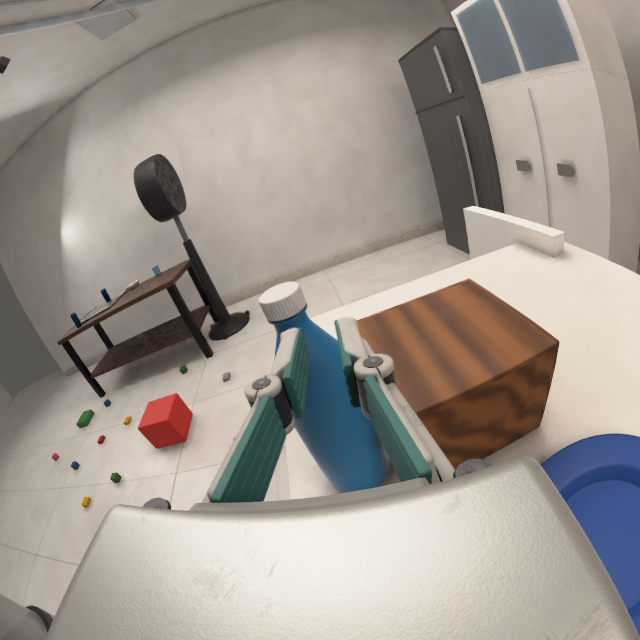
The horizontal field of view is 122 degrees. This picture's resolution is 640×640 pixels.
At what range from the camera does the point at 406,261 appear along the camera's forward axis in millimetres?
2738

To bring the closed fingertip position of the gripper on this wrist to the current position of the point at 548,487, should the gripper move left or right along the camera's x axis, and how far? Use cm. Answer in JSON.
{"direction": "right", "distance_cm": 3.8}

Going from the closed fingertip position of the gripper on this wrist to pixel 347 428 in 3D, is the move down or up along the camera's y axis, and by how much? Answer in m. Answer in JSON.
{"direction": "down", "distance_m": 0.077}

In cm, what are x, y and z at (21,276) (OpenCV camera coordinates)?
(-404.0, -58.9, 262.1)

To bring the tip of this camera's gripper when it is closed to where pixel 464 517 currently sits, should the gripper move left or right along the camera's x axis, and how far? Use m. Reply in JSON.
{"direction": "right", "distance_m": 0.022}

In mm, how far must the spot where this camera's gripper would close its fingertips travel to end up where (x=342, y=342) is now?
24

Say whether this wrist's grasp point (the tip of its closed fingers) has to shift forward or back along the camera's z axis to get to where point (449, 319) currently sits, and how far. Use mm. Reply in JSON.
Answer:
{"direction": "forward", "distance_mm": 155}

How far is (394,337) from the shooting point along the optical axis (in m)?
0.33

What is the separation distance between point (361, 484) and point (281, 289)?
0.23 meters

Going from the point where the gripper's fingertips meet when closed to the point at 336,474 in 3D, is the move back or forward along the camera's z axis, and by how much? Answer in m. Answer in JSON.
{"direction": "forward", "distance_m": 0.120}

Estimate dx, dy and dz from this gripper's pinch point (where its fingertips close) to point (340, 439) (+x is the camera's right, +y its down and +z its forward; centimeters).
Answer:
(1.7, 8.9, 8.6)

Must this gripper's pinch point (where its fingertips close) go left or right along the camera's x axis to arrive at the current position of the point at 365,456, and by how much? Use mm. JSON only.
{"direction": "right", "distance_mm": 45}

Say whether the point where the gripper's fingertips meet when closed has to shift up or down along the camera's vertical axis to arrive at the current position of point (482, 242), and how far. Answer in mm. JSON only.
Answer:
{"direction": "up", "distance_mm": 291}

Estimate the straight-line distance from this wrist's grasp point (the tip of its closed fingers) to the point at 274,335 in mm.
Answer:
2195

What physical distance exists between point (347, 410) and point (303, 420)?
39 millimetres

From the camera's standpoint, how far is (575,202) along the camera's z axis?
1.16 metres

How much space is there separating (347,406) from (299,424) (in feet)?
0.15

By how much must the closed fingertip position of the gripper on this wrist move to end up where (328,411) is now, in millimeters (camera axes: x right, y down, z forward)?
(6, 56, 68)

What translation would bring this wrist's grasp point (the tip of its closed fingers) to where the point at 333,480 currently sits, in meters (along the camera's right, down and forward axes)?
(0.014, 0.161, 0.134)

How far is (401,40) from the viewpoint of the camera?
2172 millimetres
